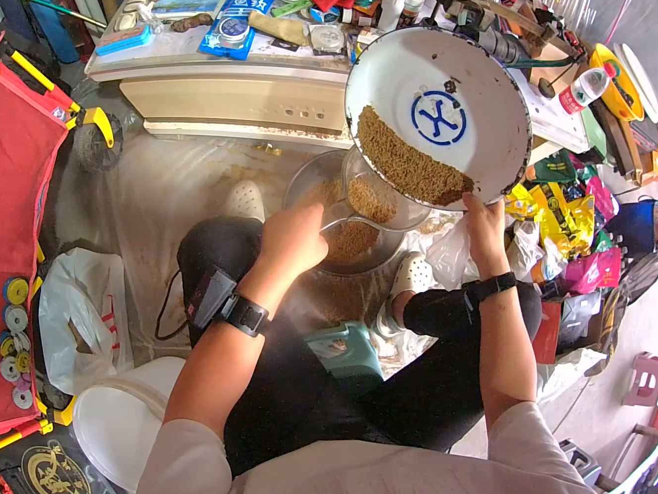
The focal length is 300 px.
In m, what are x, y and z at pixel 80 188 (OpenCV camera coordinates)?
(-0.853, -0.194, 0.772)

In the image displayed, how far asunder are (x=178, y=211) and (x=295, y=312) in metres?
0.47

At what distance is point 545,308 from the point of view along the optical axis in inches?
32.41

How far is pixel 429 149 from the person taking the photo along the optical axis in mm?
425

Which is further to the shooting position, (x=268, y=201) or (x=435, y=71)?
(x=268, y=201)

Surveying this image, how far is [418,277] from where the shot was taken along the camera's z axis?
33.32 inches

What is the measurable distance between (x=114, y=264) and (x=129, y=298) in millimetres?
116

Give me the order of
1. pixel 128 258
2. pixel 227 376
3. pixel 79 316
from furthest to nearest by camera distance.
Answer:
pixel 128 258
pixel 79 316
pixel 227 376

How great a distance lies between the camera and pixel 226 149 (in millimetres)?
871

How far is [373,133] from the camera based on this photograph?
45.0 centimetres

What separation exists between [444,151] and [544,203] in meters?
0.80

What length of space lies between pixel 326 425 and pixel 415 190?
38.4 cm

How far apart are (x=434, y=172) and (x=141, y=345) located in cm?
90.4

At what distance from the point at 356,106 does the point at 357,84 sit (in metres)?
0.04

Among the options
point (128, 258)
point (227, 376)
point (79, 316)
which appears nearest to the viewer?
point (227, 376)

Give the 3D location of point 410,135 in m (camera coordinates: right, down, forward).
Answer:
(0.127, -0.167, 0.427)

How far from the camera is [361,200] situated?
551 millimetres

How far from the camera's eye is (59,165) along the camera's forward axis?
776mm

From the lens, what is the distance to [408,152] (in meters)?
0.45

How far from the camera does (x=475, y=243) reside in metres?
0.39

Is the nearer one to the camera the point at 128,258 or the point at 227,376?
the point at 227,376

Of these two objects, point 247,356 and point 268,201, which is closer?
point 247,356

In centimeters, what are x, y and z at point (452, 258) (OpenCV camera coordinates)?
(17.6, 1.7, 40.4)
